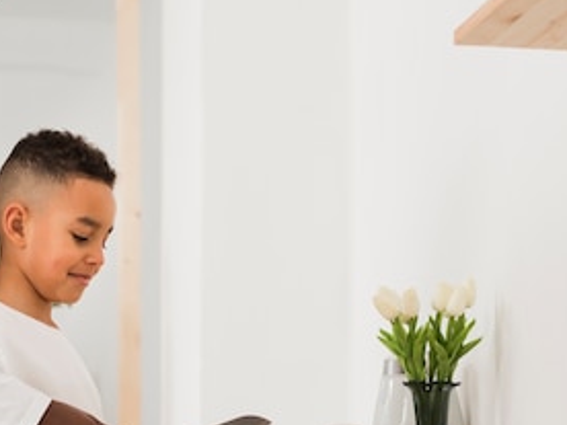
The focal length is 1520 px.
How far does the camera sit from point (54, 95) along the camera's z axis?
4009 mm

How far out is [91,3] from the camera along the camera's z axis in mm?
4044

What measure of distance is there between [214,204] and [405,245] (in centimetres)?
50

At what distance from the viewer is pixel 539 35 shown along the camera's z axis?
66.1 inches

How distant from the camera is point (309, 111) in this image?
10.1 ft

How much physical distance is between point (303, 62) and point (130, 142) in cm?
99

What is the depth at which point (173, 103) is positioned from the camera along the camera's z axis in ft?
11.9

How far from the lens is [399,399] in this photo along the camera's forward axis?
215cm

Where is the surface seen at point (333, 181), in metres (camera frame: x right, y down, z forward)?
(0.10, -0.06, 3.07)

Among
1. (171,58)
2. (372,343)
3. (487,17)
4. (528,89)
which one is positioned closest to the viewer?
(487,17)

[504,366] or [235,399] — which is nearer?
[504,366]

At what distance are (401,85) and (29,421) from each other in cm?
116

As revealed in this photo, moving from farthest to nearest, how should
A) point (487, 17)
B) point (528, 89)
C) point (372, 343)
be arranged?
point (372, 343), point (528, 89), point (487, 17)

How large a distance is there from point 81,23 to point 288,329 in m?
1.36

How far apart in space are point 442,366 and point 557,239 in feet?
1.02

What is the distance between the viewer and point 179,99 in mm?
3461

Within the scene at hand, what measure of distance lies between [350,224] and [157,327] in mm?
954

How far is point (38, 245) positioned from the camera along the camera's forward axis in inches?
79.3

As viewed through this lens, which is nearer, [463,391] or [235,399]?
[463,391]

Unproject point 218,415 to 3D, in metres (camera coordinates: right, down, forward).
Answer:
(-0.13, 0.40, 2.97)

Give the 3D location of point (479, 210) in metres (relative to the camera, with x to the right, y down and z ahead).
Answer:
(0.29, 0.00, 2.22)

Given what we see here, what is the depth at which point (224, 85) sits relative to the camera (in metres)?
3.04

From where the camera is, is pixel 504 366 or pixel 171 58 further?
pixel 171 58
